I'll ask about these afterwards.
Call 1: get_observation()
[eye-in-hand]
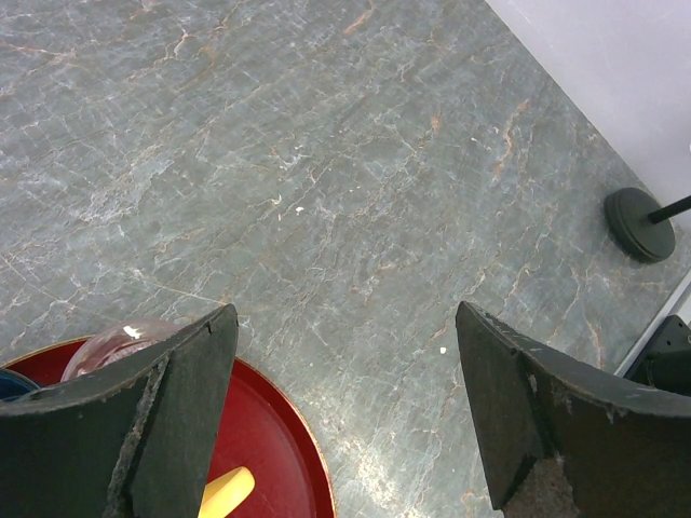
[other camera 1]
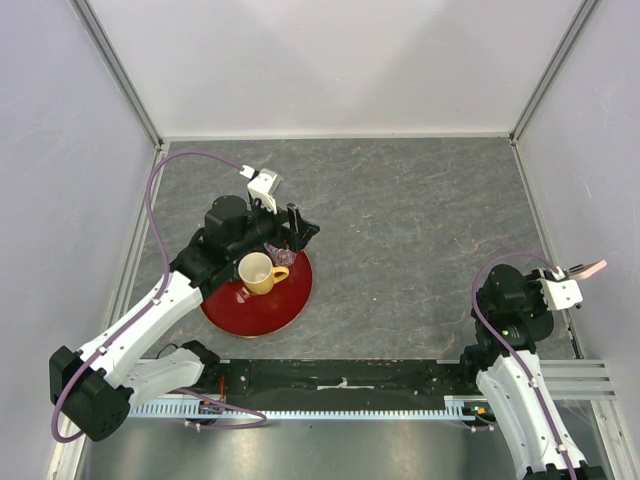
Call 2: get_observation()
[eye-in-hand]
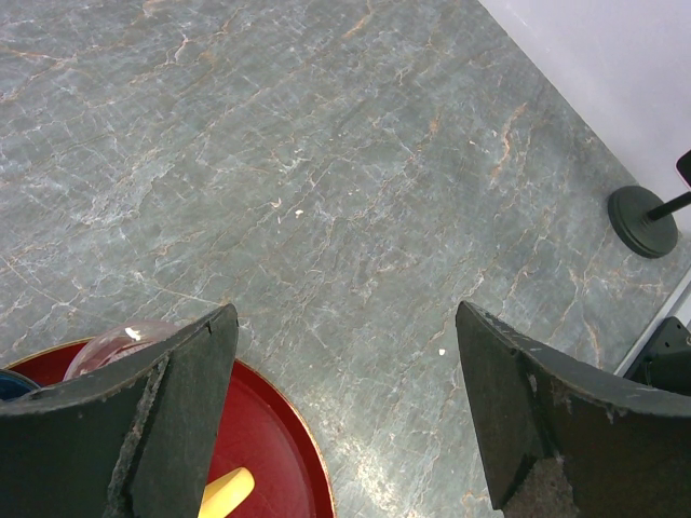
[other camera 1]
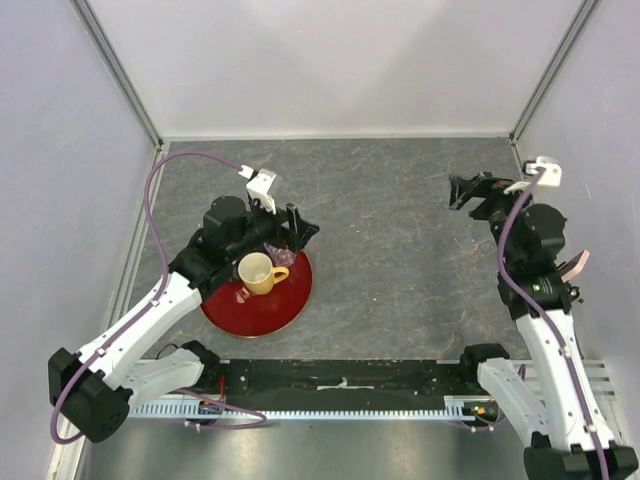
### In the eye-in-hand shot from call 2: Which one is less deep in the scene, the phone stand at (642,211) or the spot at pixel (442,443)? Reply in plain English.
The closer one is the spot at pixel (442,443).

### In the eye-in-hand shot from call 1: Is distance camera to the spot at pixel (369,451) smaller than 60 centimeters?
Yes.

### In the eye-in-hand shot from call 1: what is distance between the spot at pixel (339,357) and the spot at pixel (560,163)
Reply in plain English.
About 43.3 centimeters apart.

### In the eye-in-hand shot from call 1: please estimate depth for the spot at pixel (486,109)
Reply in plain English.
It's about 58.5 centimeters away.

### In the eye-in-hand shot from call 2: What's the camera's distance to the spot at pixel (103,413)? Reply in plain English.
Depth: 6.9 centimeters.

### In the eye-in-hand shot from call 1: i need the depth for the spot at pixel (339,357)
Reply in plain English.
Roughly 39.0 centimeters from the viewpoint.

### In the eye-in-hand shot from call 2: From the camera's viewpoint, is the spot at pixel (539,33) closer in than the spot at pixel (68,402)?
No.

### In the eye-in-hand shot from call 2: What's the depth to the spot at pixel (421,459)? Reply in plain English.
It's about 38.2 centimeters away.

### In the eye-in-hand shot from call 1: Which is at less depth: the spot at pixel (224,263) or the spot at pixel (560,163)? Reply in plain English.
It looks like the spot at pixel (224,263) is nearer.

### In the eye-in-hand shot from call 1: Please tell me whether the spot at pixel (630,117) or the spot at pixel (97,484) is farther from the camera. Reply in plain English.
The more distant is the spot at pixel (630,117).

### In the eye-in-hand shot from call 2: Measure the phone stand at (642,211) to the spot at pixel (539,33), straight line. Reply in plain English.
Around 33.3 centimeters, point to point.

